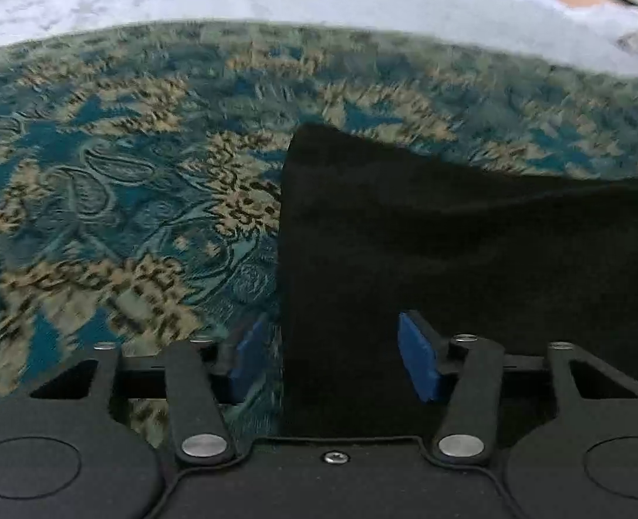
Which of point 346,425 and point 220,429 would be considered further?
point 346,425

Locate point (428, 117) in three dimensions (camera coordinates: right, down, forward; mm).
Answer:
(101, -129, 380)

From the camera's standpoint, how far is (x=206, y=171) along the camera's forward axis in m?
0.28

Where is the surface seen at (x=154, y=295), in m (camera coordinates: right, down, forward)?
(-0.082, 0.019, 0.209)

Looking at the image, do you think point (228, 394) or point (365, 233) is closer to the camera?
point (228, 394)

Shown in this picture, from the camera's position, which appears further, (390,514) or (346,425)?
(346,425)

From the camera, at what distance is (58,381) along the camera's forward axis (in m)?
0.08

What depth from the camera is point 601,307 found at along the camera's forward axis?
220 millimetres

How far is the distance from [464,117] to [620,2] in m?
1.24

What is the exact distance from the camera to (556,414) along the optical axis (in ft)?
0.22

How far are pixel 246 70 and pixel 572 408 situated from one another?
1.376ft

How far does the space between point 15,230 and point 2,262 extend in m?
0.03

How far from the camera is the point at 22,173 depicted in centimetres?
25.9

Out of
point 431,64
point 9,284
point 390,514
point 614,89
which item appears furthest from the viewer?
point 614,89

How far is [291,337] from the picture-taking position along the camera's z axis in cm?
19.5

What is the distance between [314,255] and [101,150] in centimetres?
18.4

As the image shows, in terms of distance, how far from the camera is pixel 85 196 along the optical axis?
25.2cm

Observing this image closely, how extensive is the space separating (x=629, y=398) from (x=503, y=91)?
49.4 centimetres

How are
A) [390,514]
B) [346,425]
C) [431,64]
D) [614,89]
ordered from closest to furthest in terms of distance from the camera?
[390,514] < [346,425] < [431,64] < [614,89]

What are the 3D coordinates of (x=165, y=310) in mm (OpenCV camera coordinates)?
(-74, 26, 204)

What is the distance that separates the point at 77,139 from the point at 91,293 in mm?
157

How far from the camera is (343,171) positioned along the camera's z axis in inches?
10.64

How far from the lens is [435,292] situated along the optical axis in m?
0.21
